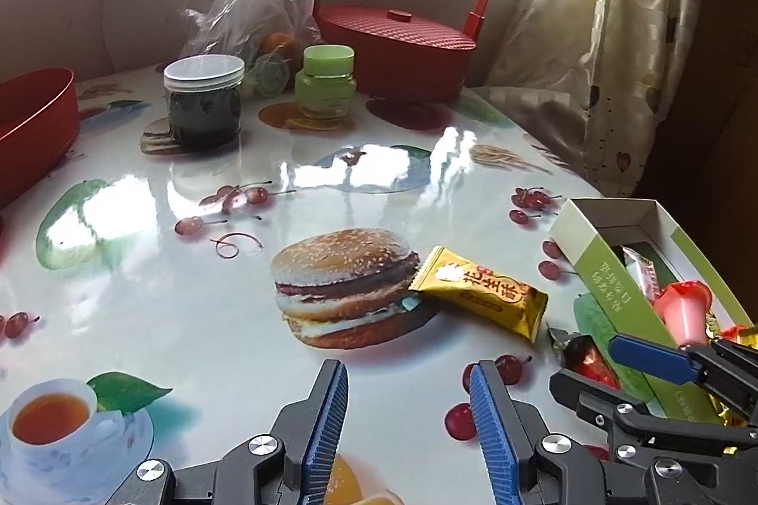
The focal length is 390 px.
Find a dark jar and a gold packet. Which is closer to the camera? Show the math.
Dark jar: at (202, 103), depth ≈ 25.5 cm
Gold packet: at (481, 301), depth ≈ 21.3 cm
Depths: 21.3 < 25.5
Answer: gold packet
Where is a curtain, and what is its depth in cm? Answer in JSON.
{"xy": [615, 9], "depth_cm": 50.6}
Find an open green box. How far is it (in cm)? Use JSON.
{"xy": [627, 284], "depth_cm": 22.8}
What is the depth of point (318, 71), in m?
0.31
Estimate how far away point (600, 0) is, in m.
0.52
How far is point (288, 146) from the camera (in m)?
0.30
